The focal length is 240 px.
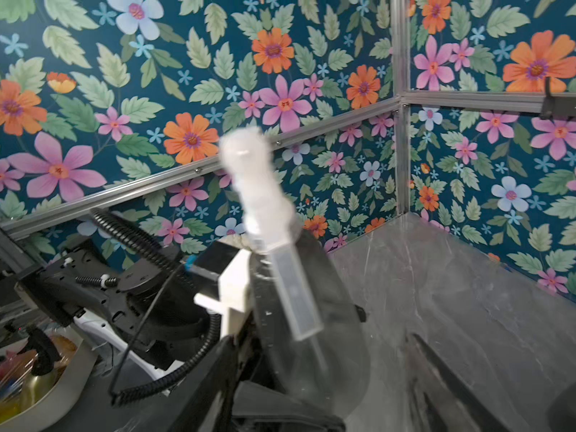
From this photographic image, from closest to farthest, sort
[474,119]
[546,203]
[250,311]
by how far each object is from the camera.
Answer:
[250,311]
[546,203]
[474,119]

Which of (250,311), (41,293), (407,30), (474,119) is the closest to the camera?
(250,311)

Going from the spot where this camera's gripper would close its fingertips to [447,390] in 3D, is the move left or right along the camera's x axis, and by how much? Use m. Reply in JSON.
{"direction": "right", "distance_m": 0.034}

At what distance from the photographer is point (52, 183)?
21.61 inches

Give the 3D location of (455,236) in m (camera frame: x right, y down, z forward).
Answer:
(0.542, 0.062, 0.732)

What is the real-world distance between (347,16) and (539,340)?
823mm

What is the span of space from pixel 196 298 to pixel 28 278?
1.043ft

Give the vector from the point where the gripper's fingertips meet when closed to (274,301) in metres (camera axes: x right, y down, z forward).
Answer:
(-0.018, -0.004, 0.044)

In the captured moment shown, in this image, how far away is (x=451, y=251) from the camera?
27.10 inches

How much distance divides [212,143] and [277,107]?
185mm

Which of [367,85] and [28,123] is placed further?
[367,85]

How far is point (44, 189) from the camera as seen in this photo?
21.61 inches

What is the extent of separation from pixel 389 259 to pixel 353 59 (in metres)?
0.557

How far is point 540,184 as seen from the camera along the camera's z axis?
471mm

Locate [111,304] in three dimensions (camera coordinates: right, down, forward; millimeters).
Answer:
(-210, 99, 318)

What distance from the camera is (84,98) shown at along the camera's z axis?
0.514 m

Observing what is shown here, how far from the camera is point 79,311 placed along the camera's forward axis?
1.336ft

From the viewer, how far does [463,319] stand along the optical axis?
20.52 inches

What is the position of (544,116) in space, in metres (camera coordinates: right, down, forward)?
(0.461, -0.167, 0.384)

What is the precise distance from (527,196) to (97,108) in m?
0.947

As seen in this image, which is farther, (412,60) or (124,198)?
(412,60)

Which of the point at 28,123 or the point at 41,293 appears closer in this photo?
the point at 41,293

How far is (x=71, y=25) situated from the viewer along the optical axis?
47.2 centimetres

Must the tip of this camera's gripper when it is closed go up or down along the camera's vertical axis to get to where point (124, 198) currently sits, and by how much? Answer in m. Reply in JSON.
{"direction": "up", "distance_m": 0.087}

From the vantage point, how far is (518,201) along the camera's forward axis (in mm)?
523

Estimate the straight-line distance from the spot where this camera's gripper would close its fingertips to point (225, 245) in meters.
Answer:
0.122

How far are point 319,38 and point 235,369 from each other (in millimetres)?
710
